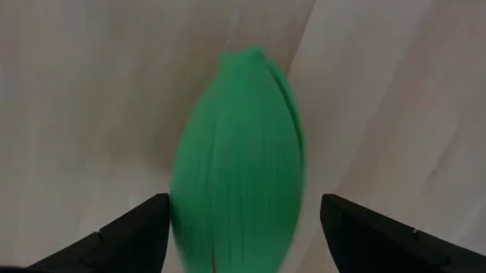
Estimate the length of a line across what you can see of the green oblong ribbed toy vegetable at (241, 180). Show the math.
True size ≈ 4.4 cm
Endpoints: (174, 170), (302, 189)
Size in pixels = √((302 − 174)² + (189 − 170)²) = 129 px
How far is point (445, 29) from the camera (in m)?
0.128
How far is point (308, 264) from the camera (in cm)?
16.8
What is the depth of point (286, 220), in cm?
9.8
